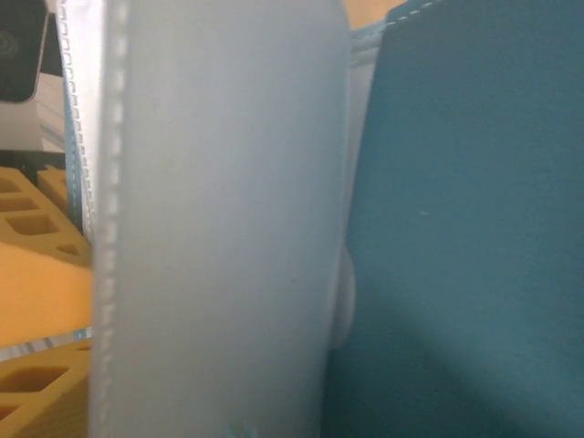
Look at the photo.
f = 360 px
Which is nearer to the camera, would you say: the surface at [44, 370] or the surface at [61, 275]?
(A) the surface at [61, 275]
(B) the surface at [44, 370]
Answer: (B) the surface at [44, 370]
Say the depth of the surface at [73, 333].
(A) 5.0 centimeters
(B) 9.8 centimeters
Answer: (B) 9.8 centimeters
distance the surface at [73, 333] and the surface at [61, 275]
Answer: 1.8 centimeters
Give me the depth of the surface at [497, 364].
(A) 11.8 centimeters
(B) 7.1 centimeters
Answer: (B) 7.1 centimeters
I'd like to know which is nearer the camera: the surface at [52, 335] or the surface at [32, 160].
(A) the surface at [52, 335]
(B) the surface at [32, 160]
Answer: (A) the surface at [52, 335]
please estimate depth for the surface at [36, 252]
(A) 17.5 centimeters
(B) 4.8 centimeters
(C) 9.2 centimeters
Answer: (C) 9.2 centimeters
